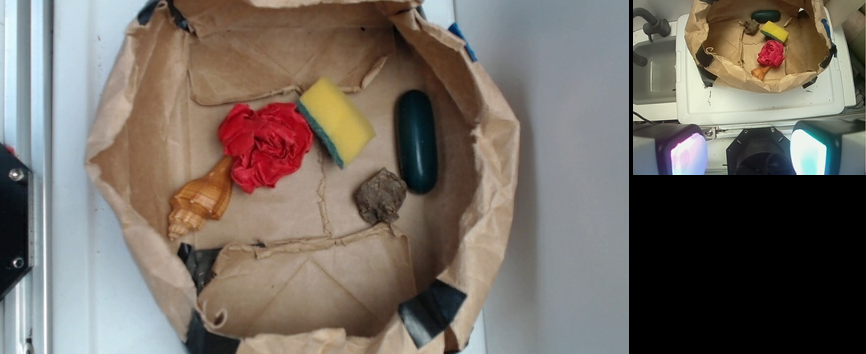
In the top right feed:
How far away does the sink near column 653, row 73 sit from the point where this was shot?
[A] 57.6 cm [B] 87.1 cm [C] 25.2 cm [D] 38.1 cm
[D]
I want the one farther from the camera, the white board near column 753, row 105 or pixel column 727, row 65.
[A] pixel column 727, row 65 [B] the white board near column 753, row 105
[B]
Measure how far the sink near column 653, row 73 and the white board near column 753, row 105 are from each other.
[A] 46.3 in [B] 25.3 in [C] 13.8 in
[C]
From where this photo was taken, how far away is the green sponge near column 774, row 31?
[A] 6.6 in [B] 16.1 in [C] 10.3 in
[C]
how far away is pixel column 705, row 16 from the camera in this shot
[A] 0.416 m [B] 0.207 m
[B]
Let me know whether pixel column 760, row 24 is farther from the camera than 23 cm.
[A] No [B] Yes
[B]
